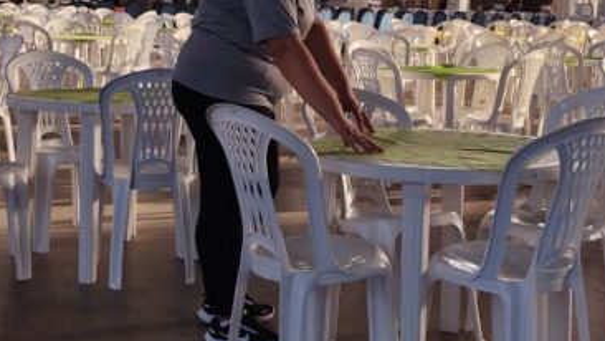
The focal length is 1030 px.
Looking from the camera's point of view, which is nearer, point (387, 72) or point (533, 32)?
point (387, 72)

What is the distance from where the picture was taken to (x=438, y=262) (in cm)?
268

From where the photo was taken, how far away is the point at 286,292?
103 inches

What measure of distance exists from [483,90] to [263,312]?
5194mm

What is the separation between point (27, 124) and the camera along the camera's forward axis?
4.14 metres

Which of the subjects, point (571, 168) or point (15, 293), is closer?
point (571, 168)

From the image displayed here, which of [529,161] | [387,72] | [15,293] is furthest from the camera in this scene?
[387,72]

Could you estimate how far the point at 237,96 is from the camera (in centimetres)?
289

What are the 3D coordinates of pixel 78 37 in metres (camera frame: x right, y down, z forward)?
(-1.80, -1.07, 8.33)

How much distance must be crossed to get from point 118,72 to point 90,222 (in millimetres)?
3512

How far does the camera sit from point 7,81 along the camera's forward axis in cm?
531

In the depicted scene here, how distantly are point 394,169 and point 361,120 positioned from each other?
1.40 feet

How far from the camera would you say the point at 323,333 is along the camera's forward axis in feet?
10.2

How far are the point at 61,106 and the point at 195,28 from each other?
1189mm

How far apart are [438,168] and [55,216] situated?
297 cm

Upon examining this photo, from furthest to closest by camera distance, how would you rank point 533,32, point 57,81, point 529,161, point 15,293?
point 533,32, point 57,81, point 15,293, point 529,161

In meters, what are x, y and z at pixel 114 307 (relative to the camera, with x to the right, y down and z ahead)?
(-0.65, 0.47, 3.66)

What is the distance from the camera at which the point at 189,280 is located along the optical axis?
157 inches

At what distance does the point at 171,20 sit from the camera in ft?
34.8

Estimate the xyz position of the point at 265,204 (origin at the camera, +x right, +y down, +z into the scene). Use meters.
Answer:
(-0.09, 0.08, 2.61)

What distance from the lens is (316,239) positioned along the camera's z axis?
258 cm

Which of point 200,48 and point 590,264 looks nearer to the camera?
point 200,48

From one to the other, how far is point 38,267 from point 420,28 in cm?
666
